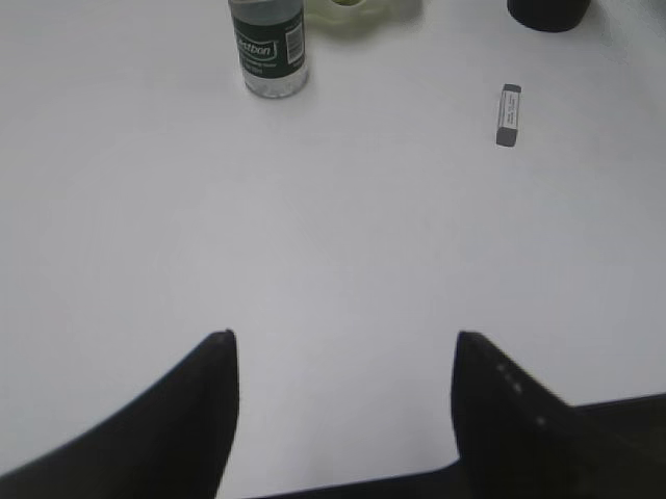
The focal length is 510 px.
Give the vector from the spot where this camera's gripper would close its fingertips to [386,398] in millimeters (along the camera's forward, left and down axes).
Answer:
(205, -31, 70)

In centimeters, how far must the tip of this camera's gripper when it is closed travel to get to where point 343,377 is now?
21.9

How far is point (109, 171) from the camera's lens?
0.417 m

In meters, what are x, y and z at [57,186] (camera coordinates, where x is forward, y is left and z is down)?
(0.409, 0.218, -0.036)

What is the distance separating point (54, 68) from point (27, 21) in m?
0.083

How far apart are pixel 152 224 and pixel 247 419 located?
0.543 ft

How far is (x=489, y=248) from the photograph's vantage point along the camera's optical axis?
38.2cm

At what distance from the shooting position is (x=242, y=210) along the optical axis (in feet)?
1.308

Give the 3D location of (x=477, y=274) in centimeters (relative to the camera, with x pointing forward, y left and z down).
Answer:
(37.1, -10.4, 3.1)

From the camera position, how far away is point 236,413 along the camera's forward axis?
118mm

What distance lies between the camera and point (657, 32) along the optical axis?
0.514 metres

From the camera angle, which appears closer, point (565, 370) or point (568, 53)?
point (565, 370)

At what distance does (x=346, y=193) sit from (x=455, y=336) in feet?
0.454

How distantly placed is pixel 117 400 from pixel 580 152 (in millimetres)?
398

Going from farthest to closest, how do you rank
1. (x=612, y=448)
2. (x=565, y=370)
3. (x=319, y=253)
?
(x=319, y=253), (x=565, y=370), (x=612, y=448)

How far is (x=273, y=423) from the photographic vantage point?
31.6 cm

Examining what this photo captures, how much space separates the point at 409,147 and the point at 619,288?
0.191m

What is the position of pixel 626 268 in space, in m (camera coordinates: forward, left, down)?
(0.374, -0.213, 0.027)

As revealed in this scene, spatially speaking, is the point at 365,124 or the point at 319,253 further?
the point at 365,124

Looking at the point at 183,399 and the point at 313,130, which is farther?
the point at 313,130

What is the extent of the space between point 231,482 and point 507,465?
25.3cm

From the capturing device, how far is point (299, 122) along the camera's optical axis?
0.448 meters

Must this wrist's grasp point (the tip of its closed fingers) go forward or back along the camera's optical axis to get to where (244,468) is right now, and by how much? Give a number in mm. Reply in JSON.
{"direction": "forward", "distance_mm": 183}

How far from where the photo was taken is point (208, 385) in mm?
96

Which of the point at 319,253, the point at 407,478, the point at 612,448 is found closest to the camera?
the point at 612,448

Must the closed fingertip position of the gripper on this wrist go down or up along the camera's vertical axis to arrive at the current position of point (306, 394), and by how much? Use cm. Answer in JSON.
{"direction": "down", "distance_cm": 6.8}

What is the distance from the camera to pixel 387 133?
0.441 metres
